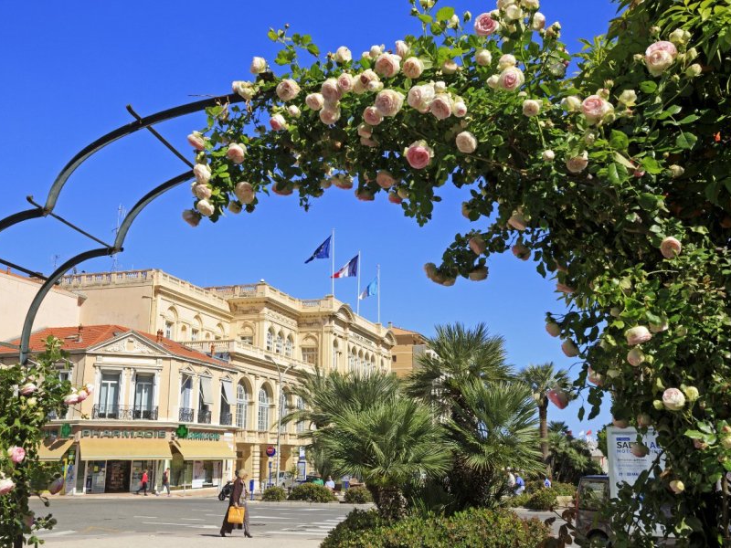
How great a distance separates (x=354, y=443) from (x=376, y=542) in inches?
65.9

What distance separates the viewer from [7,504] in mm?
5855

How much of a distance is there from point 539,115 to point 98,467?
41.5 metres

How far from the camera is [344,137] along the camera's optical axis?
3.41 metres

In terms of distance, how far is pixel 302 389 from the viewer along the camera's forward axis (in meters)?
27.8

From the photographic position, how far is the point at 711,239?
2.94 metres

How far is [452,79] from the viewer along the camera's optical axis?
3.09 metres

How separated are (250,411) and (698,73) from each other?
172 feet

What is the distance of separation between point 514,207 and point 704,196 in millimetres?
772

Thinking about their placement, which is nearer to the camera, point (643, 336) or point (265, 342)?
point (643, 336)

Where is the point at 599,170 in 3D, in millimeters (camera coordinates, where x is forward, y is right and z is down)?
(2648, 877, -388)

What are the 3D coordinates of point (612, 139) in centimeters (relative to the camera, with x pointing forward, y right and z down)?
(270, 94, -51)

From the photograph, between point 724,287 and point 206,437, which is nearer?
point 724,287

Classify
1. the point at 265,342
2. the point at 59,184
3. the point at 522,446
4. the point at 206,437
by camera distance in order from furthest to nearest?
the point at 265,342 → the point at 206,437 → the point at 522,446 → the point at 59,184

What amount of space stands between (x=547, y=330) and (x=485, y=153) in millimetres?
811

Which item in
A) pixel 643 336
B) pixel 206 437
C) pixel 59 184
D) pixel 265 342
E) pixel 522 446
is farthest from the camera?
pixel 265 342

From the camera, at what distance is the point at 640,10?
124 inches

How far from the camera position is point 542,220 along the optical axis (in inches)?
121

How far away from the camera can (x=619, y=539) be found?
2.76m

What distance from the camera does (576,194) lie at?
2927 mm

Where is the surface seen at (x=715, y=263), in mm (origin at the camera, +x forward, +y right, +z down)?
(2671, 1320, -40)

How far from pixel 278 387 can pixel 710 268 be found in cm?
5528

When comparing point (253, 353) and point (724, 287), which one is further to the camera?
point (253, 353)
